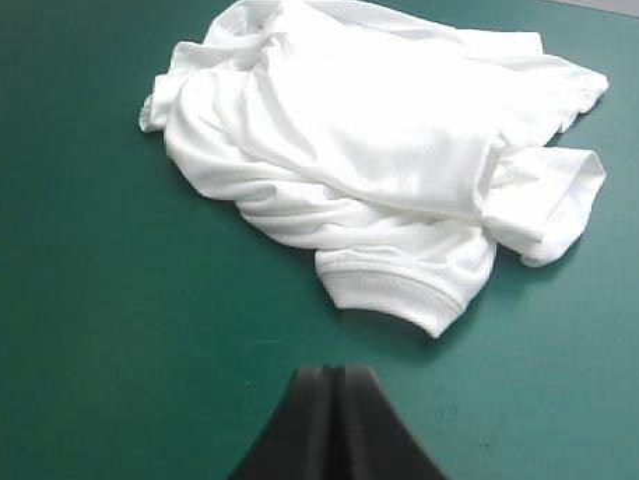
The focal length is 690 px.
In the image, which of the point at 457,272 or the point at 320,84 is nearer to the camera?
the point at 457,272

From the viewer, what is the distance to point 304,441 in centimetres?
9.2

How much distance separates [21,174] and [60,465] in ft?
0.743

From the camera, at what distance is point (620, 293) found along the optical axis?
0.381 m

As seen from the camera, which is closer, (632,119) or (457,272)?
(457,272)

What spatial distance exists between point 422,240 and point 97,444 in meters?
0.201

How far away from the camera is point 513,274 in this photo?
15.33 inches

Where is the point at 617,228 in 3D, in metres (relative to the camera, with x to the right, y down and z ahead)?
(0.181, -0.007, 0.422)

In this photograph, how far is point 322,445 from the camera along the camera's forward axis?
0.301 feet

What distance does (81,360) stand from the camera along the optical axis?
33.8 centimetres

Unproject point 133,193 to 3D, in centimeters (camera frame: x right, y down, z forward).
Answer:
(-11.8, -2.9, 43.9)

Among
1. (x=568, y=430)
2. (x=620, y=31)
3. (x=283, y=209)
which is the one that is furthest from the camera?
(x=620, y=31)

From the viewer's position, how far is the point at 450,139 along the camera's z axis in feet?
1.502

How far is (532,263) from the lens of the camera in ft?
1.285

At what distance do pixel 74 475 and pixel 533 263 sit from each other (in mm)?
259

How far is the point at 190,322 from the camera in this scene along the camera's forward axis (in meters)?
0.358

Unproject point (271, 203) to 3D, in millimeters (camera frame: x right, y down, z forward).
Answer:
(-29, -22, 415)

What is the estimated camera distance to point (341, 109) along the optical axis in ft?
1.592

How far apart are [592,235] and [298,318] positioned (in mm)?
189

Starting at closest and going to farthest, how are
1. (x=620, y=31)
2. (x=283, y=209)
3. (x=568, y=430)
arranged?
(x=568, y=430) < (x=283, y=209) < (x=620, y=31)

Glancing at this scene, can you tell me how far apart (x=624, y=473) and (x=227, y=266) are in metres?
0.221

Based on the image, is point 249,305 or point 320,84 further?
point 320,84

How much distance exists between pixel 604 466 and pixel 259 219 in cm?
22.4
